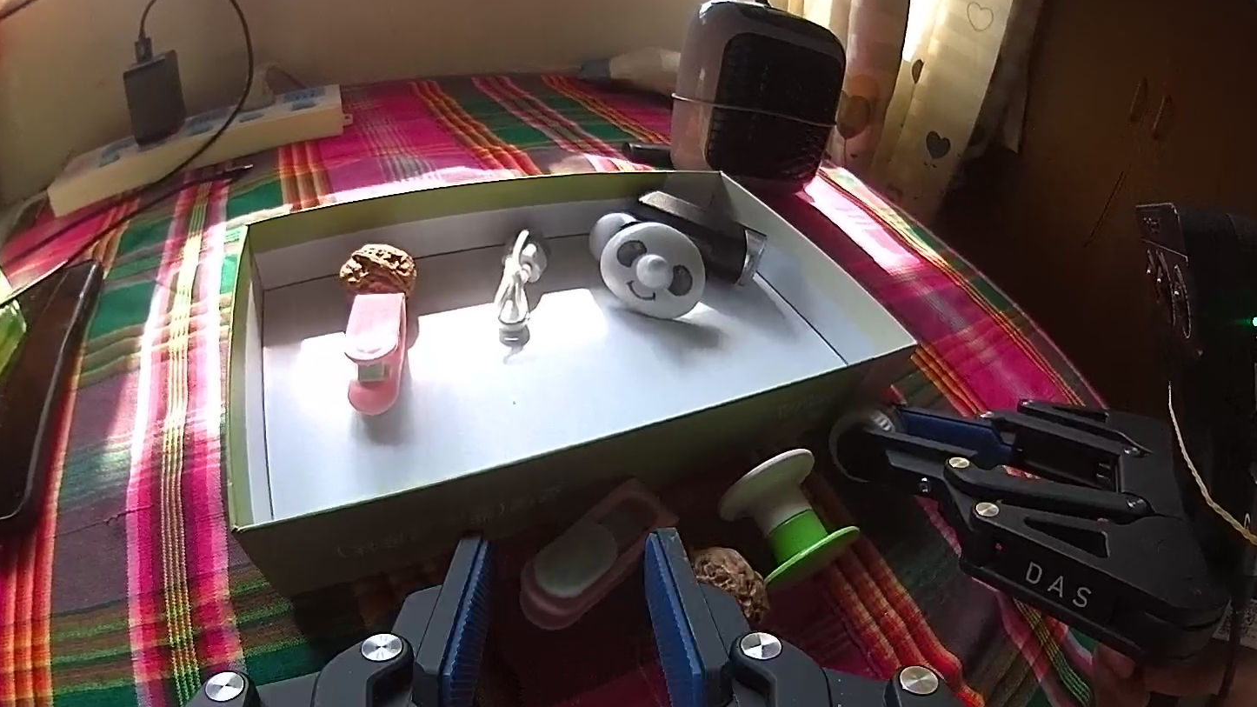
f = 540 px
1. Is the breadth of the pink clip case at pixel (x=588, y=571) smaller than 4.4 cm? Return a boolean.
True
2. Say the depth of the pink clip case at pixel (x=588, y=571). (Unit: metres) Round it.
0.13 m.
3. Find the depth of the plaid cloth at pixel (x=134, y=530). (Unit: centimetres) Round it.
13 cm.
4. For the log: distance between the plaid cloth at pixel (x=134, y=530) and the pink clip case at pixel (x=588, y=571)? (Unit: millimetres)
144 mm.
